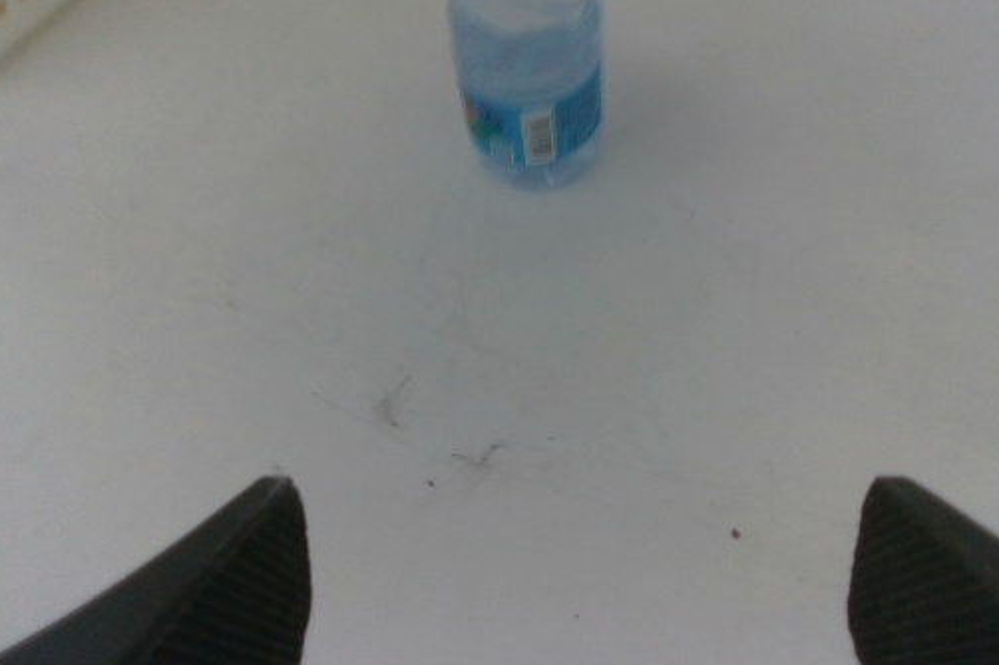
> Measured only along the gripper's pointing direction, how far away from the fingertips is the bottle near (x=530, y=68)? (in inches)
About 10.8 inches
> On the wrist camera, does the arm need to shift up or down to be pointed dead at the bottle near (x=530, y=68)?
Up
